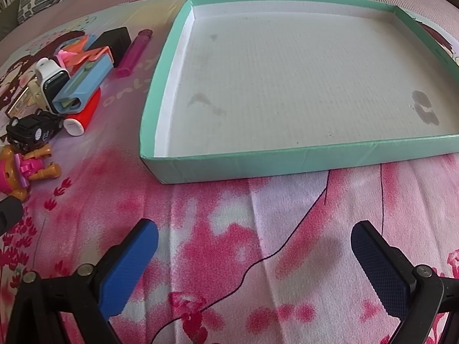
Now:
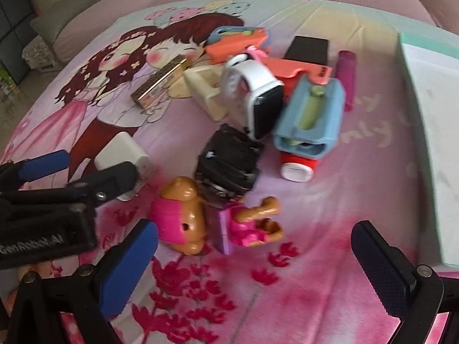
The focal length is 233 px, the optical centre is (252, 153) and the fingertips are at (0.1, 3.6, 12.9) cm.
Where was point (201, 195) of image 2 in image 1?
[13, 151]
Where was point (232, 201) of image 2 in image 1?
[24, 150]
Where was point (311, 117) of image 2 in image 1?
[77, 84]
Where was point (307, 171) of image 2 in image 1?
[77, 123]
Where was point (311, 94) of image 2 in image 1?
[85, 69]
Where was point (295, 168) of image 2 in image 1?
[69, 123]
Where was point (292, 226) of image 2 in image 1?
[71, 166]
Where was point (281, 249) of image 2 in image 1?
[62, 184]
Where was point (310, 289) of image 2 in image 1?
[71, 207]
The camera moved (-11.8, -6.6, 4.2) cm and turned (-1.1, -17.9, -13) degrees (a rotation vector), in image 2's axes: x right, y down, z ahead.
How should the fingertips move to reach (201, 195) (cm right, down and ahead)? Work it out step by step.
In image 1: (13, 151)
Lens distortion: too large to triangulate
Depth by eye ≈ 12.4 cm
Right of the camera = (x - centre x) × depth / focal length = (201 - 252) × 12.4 / 233 = -2.7 cm
Down from the camera = (y - centre y) × depth / focal length = (195 - 153) × 12.4 / 233 = 2.2 cm
Offset = (right, down, depth) - fingertips = (-2.7, 2.2, 12.4) - (0.1, 3.6, 12.9) = (-2.8, -1.4, -0.5) cm
If I closed now, would that point be between the fingertips? maybe
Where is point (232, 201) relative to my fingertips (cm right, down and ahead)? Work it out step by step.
In image 1: (24, 150)
Lens distortion: too large to triangulate
Depth by eye ≈ 12.0 cm
Right of the camera = (x - centre x) × depth / focal length = (232 - 252) × 12.0 / 233 = -1.0 cm
Down from the camera = (y - centre y) × depth / focal length = (201 - 153) × 12.0 / 233 = 2.5 cm
Offset = (right, down, depth) - fingertips = (-1.0, 2.5, 12.0) - (0.1, 3.6, 12.9) = (-1.1, -1.1, -0.9) cm
If I closed now, would that point be between the fingertips? maybe
